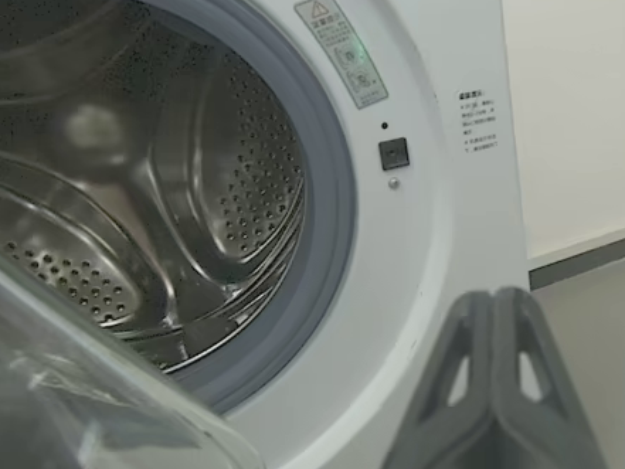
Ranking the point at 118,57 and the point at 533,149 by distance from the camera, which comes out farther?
The point at 533,149 is farther.
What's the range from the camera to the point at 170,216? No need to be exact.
About 89 cm.
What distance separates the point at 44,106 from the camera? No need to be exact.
That's 84 cm.
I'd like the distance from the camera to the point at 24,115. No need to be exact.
It's about 83 cm away.
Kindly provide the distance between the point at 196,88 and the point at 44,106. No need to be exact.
15 cm or so.
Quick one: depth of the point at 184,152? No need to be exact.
That's 87 cm.
